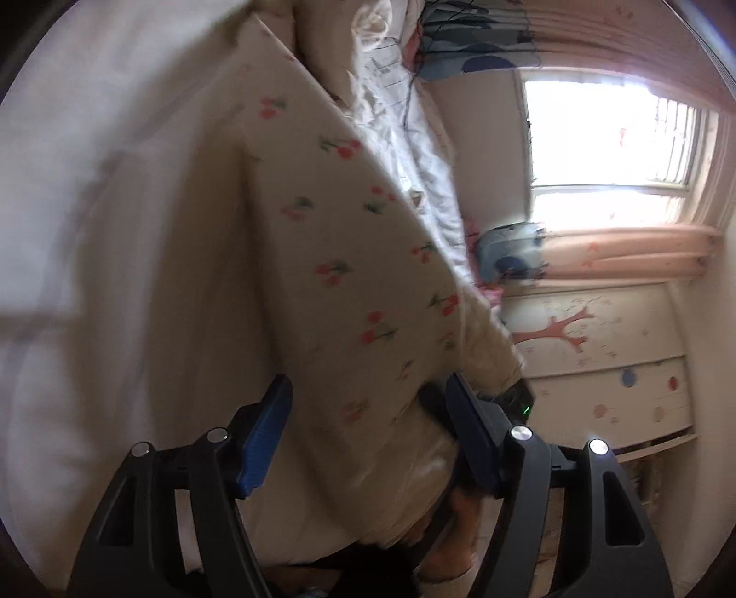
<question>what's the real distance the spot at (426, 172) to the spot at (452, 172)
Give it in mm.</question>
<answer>Approx. 534 millimeters.</answer>
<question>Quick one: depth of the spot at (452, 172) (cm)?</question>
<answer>Approx. 119.7 centimeters.</answer>
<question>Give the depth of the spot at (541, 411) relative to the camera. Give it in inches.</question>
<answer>Approx. 60.7 inches.</answer>
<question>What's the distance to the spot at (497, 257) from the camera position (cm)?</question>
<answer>Approx. 153.5 centimeters.</answer>
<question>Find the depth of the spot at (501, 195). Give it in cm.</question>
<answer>Approx. 128.8 centimeters.</answer>
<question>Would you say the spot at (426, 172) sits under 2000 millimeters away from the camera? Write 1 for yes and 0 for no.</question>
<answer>1</answer>
